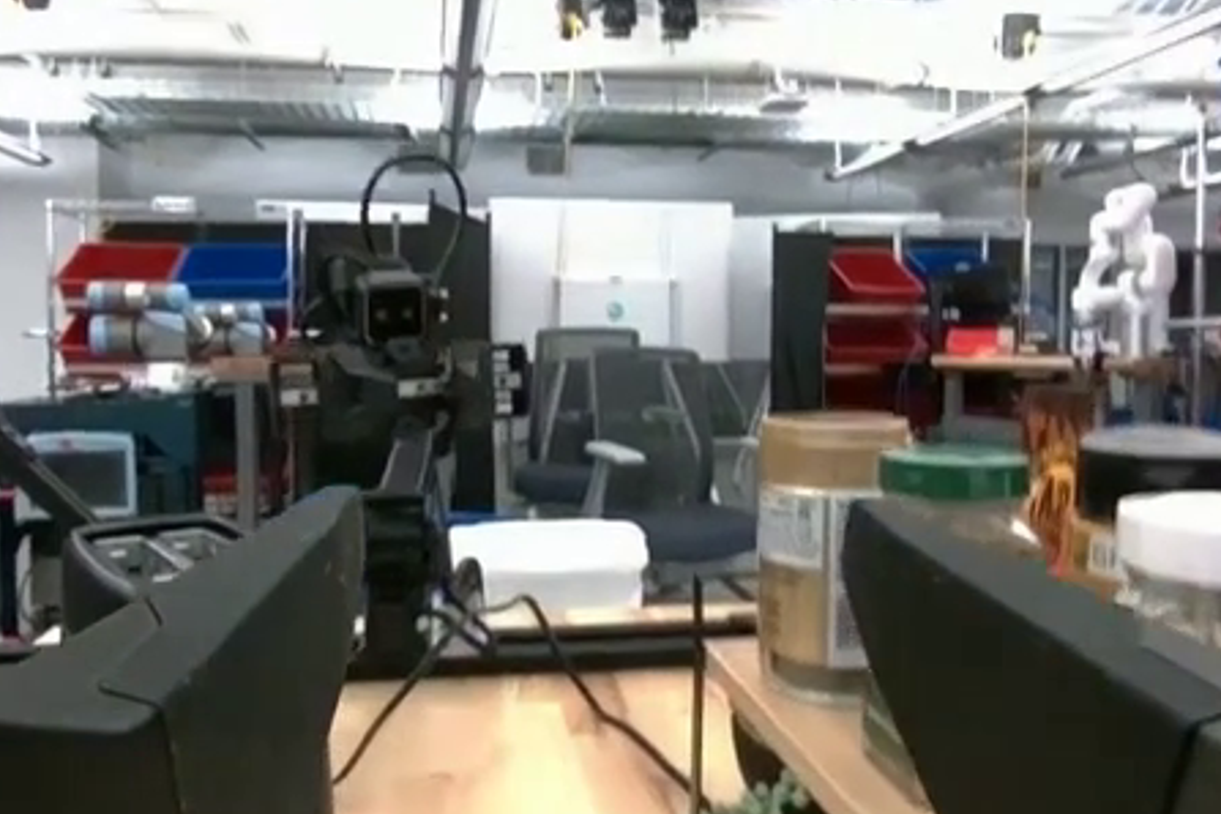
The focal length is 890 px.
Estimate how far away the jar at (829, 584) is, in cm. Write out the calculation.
Physical size ≈ 11.2 cm
Edges: (825, 701), (835, 414)
Size in pixels = sqrt((835 - 825)^2 + (701 - 414)^2) = 287 px
Depth = focal length * physical size / size in pixels = 890 * 11.2 / 287 = 34.7 cm
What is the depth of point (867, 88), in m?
5.30
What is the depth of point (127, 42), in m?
4.66
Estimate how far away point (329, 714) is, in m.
0.09
